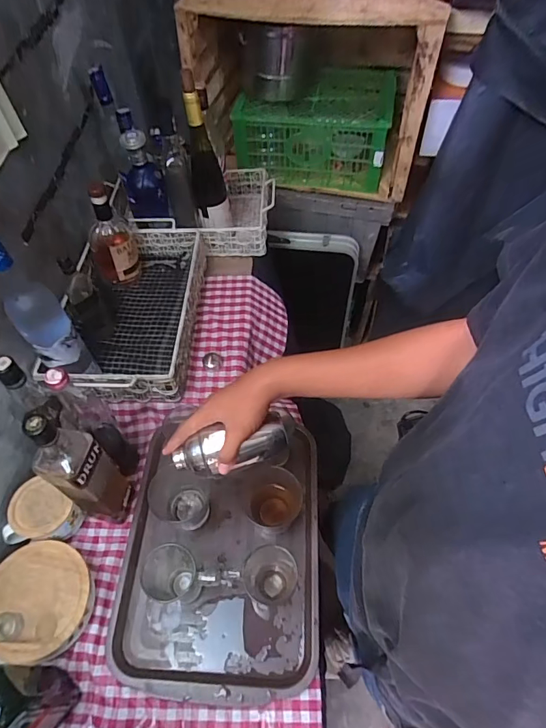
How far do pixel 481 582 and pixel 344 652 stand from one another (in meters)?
1.05

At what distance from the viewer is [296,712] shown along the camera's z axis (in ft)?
1.83

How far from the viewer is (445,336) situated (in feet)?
1.47

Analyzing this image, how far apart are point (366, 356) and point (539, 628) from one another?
0.30 meters

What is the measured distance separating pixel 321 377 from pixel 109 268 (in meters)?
0.68

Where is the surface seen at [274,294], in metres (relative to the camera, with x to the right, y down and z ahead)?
(0.003, -0.161, 1.004)

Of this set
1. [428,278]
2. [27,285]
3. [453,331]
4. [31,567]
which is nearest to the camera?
[453,331]

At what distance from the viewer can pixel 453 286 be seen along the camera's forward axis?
1343 millimetres

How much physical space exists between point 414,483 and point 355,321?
142.6cm

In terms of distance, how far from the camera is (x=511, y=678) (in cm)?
24.2

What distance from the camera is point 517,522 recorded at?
0.24m

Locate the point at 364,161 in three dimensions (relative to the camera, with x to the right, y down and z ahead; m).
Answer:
(0.249, -0.550, 1.193)

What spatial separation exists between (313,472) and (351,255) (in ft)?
2.54

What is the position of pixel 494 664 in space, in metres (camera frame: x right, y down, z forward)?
(0.133, 0.181, 0.253)

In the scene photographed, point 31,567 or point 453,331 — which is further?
point 31,567

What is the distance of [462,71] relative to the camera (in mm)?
1010

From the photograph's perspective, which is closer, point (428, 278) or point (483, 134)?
point (483, 134)

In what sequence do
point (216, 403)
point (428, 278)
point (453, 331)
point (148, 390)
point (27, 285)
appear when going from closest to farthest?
point (453, 331) → point (216, 403) → point (27, 285) → point (148, 390) → point (428, 278)

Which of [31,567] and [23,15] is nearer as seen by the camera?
[31,567]

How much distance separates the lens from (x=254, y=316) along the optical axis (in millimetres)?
918

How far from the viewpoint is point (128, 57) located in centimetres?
125.8

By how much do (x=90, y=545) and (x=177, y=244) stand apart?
2.151ft

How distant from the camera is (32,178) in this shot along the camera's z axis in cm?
76.4
